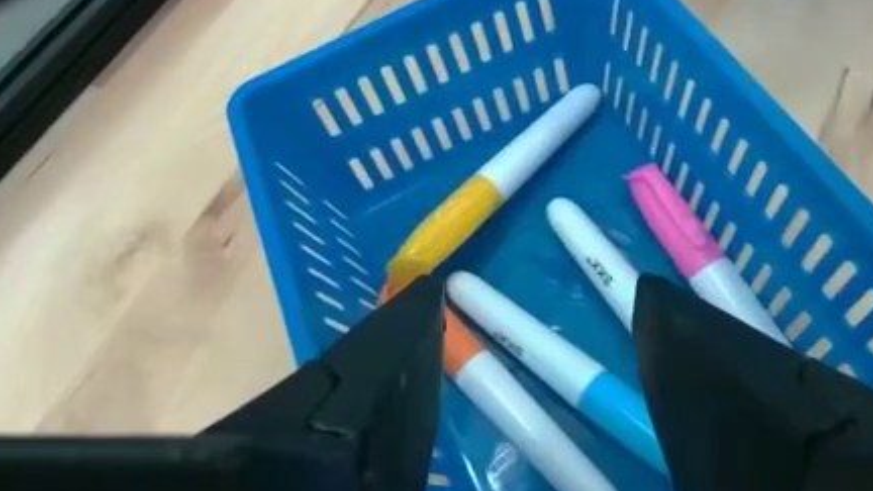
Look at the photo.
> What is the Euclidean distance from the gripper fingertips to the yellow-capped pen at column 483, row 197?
8.1 cm.
